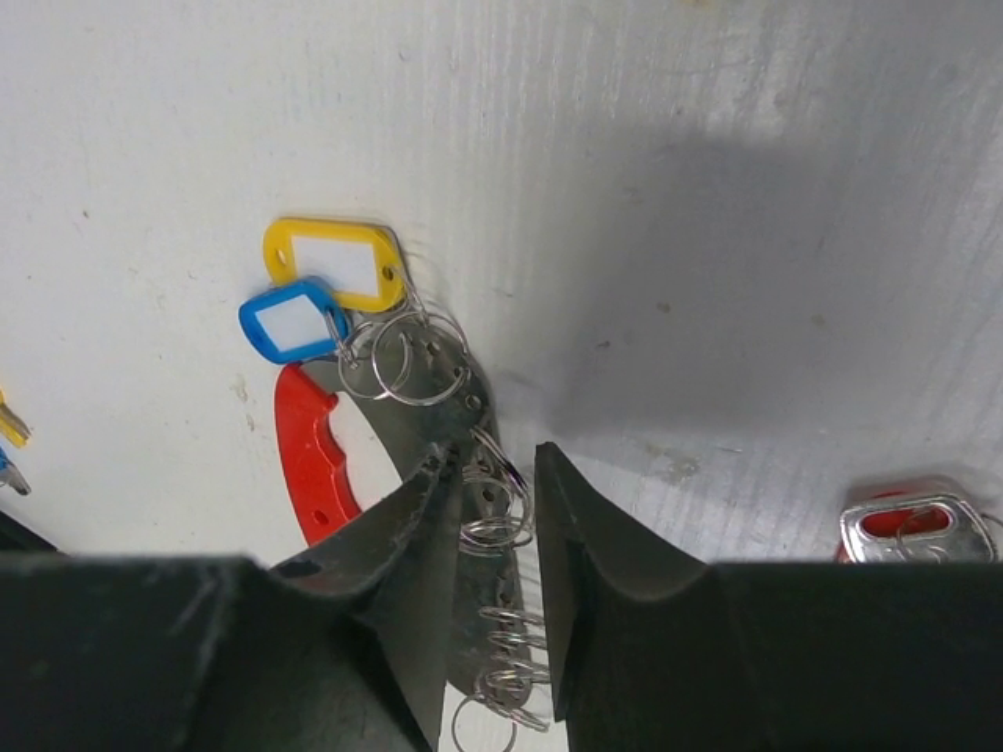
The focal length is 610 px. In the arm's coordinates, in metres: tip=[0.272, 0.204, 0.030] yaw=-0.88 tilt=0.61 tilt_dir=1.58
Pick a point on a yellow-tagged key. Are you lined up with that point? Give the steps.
Yellow-tagged key: at (11, 426)
Going straight down, the gripper lands at: (521, 426)
Gap right in the image ≈ -0.309 m
Gap up in the image ≈ -0.096 m
Image right, in the arm's axes = (cos(yaw), sin(yaw)) = (cos(-0.88), sin(-0.88)) = (0.637, -0.771)
Image up, in the arm's axes = (-sin(yaw), cos(yaw)) = (0.771, 0.637)
Move = gap right × image right + gap up × image up = -0.309 × (0.637, -0.771) + (-0.096) × (0.771, 0.637) = (-0.271, 0.177) m
Target = tip + move = (0.272, 0.204) + (-0.271, 0.177) = (0.001, 0.381) m
Distance to move = √((-0.271)² + 0.177²) = 0.324 m
Lined up (within 0.02 m)? 0.324 ≥ 0.02, so no
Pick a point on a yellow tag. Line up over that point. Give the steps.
Yellow tag: at (356, 257)
Going straight down, the gripper lands at: (521, 426)
Gap right in the image ≈ -0.047 m
Gap up in the image ≈ 0.039 m
Image right, in the arm's axes = (cos(yaw), sin(yaw)) = (cos(-0.88), sin(-0.88)) = (0.637, -0.771)
Image up, in the arm's axes = (-sin(yaw), cos(yaw)) = (0.771, 0.637)
Move = gap right × image right + gap up × image up = -0.047 × (0.637, -0.771) + 0.039 × (0.771, 0.637) = (0.000, 0.061) m
Target = tip + move = (0.272, 0.204) + (0.000, 0.061) = (0.272, 0.265) m
Distance to move = √(0.000² + 0.061²) = 0.061 m
Already lined up (within 0.02 m)? 0.061 ≥ 0.02, so no
